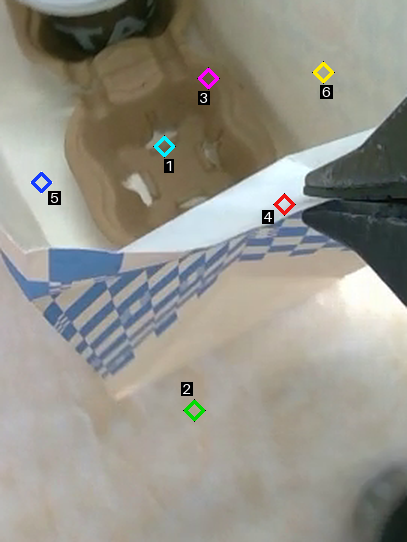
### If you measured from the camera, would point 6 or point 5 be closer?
point 6

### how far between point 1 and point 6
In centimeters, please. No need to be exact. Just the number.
9

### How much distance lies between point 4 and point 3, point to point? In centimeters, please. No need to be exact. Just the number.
21

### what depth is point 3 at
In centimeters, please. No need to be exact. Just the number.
33

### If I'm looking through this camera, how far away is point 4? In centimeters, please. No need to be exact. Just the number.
14

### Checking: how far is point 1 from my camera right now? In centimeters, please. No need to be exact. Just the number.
34

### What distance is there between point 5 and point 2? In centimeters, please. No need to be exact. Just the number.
16

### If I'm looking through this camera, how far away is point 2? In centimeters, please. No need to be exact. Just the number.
39

